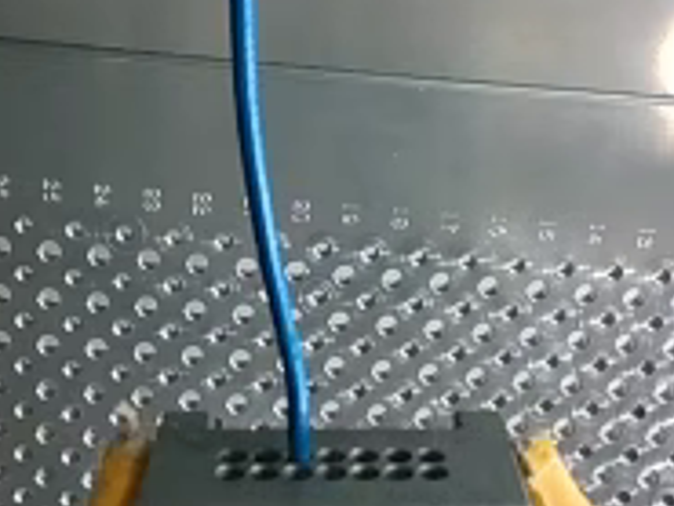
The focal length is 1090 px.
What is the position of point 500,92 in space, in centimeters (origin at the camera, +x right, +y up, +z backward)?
(6.3, 6.2, -43.1)

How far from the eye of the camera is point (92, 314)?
448mm

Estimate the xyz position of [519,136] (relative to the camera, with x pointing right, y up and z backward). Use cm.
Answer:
(7.1, 4.5, -43.5)

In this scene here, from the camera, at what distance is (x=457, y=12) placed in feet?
1.388

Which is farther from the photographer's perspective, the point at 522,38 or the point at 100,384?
the point at 100,384

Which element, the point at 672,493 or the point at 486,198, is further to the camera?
the point at 672,493

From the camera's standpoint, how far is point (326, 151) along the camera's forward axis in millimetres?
434

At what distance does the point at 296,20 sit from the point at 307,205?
0.235ft

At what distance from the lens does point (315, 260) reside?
0.445m

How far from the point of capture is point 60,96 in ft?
1.400

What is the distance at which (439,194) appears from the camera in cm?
44.0

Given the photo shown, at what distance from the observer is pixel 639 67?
43.0cm

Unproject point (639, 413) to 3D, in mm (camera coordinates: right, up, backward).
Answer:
(129, -69, -468)

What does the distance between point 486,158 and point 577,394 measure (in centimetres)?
11.0

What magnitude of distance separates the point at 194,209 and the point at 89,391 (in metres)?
0.091

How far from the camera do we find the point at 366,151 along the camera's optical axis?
435 mm

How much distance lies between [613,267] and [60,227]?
22.5cm

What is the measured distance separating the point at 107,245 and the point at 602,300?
0.203 m

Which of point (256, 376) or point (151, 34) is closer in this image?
point (151, 34)

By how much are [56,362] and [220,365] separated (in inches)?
2.69

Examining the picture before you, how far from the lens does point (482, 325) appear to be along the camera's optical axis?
45.7 centimetres
